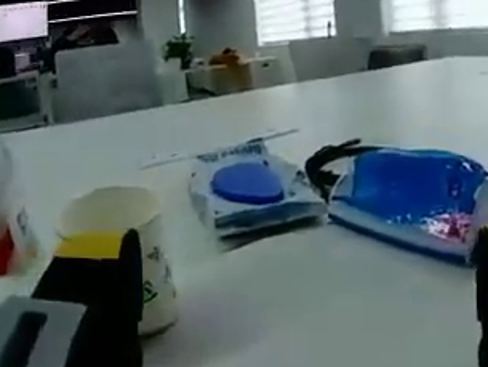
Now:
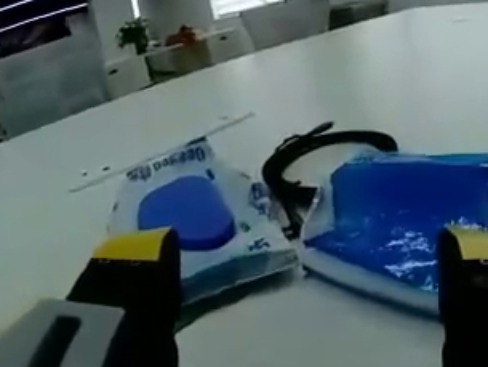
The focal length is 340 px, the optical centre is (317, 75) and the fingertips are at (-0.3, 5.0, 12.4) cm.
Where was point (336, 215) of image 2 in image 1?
[355, 185]
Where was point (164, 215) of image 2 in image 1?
[231, 183]
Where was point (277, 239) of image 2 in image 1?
[314, 198]
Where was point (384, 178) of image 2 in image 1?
[387, 162]
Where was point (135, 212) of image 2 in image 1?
[209, 180]
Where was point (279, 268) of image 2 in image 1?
[315, 212]
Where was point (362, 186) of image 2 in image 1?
[373, 167]
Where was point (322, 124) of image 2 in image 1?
[351, 140]
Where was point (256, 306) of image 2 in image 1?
[295, 236]
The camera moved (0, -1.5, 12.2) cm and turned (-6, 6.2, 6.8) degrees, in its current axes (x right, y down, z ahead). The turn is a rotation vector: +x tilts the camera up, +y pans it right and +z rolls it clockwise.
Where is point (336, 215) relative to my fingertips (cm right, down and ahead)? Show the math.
Match in image 1: (355, 185)
Lens distortion: small
Without the rotation = (355, 185) rotated by (6, -6.2, -6.8) degrees = (328, 143)
Parallax in y = 143 - 215 = -72 px
Pixels from centre = 143 - 75 = 68 px
Depth = (focal length * move down - pixels from centre * move ahead) / parallax = (340 * (-1.5) - 68 * 12.2) / (-72) = (-510 - 829.6) / (-72) = -1339.6 / (-72) = 18.6 cm
Right of the camera ≈ 1.1 cm
Down from the camera ≈ 8.1 cm
From the fingertips = (right, down, depth) - fingertips = (1.1, 8.1, 18.6) - (-0.3, 5.0, 12.4) = (1.4, 3.1, 6.2) cm
Between the fingers? no
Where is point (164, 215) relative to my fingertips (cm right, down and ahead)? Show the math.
Match in image 1: (231, 183)
Lens distortion: too large to triangulate
Depth ≈ 22.6 cm
Right of the camera ≈ -11.8 cm
Down from the camera ≈ 10.7 cm
From the fingertips = (right, down, depth) - fingertips = (-11.8, 10.7, 22.6) - (-0.3, 5.0, 12.4) = (-11.5, 5.7, 10.2) cm
Between the fingers? no
